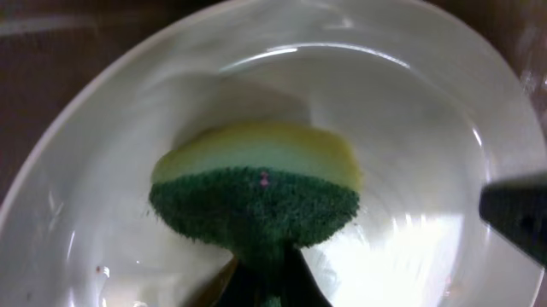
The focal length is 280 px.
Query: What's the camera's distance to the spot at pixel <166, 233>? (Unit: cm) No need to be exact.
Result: About 9 centimetres.
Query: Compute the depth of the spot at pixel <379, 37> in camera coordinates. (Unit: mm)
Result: Approximately 94 millimetres.
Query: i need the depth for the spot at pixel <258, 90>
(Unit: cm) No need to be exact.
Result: About 9 centimetres.
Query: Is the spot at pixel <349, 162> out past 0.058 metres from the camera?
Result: yes
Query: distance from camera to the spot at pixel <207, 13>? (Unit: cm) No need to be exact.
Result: Roughly 8 centimetres from the viewpoint.
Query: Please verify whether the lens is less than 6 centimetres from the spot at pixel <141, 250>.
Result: no
